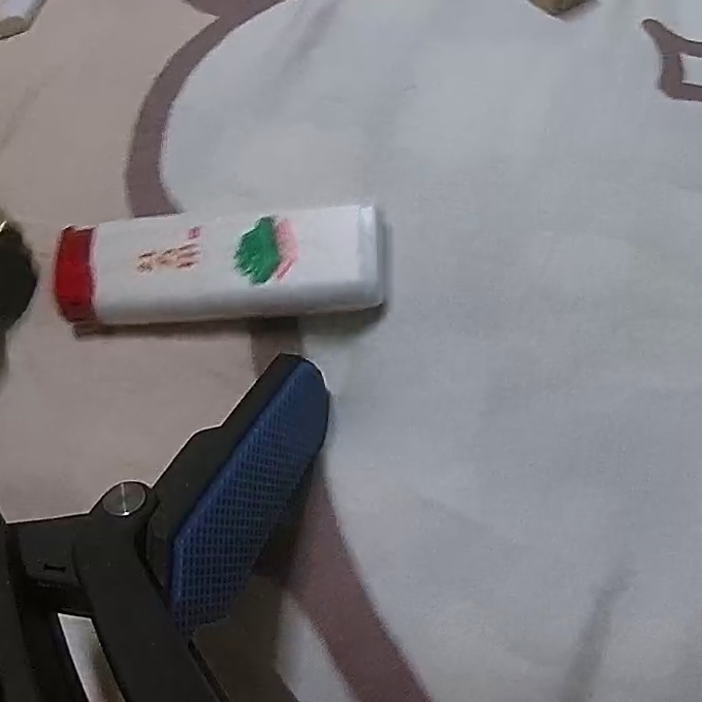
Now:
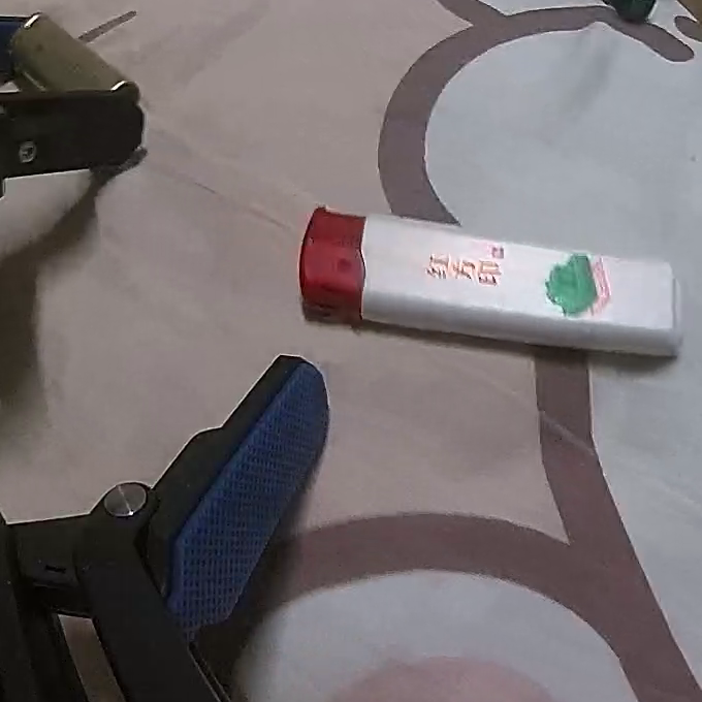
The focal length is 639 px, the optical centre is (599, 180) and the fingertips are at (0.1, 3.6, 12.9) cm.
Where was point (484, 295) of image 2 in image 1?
[183, 279]
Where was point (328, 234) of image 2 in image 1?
[71, 253]
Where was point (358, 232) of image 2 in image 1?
[89, 244]
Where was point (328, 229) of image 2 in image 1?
[71, 248]
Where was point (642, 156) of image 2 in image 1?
[358, 96]
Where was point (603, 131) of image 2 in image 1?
[322, 83]
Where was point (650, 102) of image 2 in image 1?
[373, 38]
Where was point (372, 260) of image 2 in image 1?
[98, 268]
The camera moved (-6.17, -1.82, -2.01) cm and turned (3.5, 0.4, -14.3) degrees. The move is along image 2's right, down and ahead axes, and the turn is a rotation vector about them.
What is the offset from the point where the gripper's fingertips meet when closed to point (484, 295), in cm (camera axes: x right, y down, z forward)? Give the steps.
Match in image 1: (183, 279)
Lens distortion: too large to triangulate
Depth by eye ≈ 12.2 cm
Right of the camera = (x − centre x) × depth ÷ focal length = (484 − 599) × 12.2 ÷ 639 = -2.2 cm
Down from the camera = (y − centre y) × depth ÷ focal length = (295 − 180) × 12.2 ÷ 639 = 2.2 cm
From the fingertips = (right, down, depth) − fingertips = (-2.2, 2.2, 12.2) − (0.1, 3.6, 12.9) = (-2.3, -1.4, -0.7) cm
Between the fingers? maybe
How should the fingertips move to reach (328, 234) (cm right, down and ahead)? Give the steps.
Match in image 1: (71, 253)
Lens distortion: too large to triangulate
Depth by eye ≈ 12.2 cm
Right of the camera ≈ -5.5 cm
Down from the camera ≈ 1.1 cm
From the fingertips = (right, down, depth) − fingertips = (-5.5, 1.1, 12.2) − (0.1, 3.6, 12.9) = (-5.6, -2.5, -0.7) cm
Between the fingers? no
